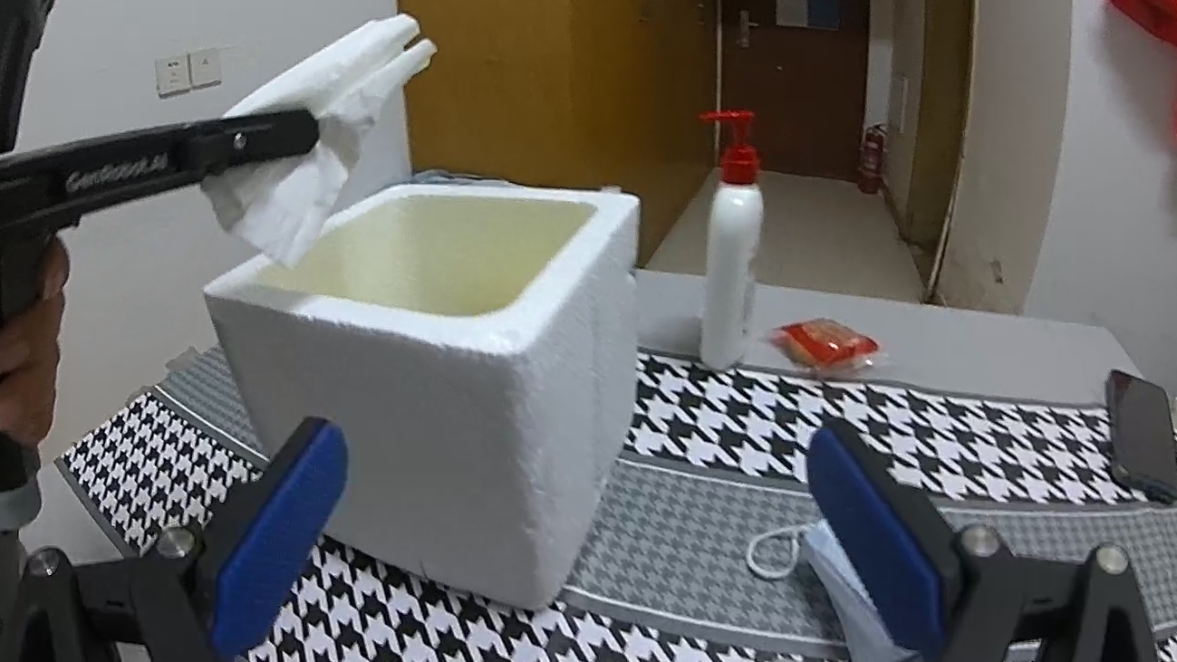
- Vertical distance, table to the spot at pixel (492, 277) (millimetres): 107
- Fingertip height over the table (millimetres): 174
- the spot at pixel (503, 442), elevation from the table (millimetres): 126
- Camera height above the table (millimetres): 261
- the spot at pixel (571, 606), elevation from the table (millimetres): 0
